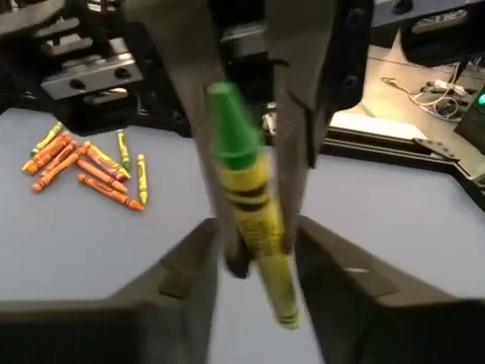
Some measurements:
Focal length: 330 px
Prompt: If you extend the line from the orange crayon at [46, 178] through the yellow crayon at [140, 157] beyond the yellow crayon at [140, 157], does it keep heading left or right horizontally?
1. right 2. left
Response: 1. right

Prompt: If the wrist camera were remounted upside down, on which side of the gripper would the orange crayon at [46, 178] show up in its photos, left or right?
1. left 2. right
Response: 2. right

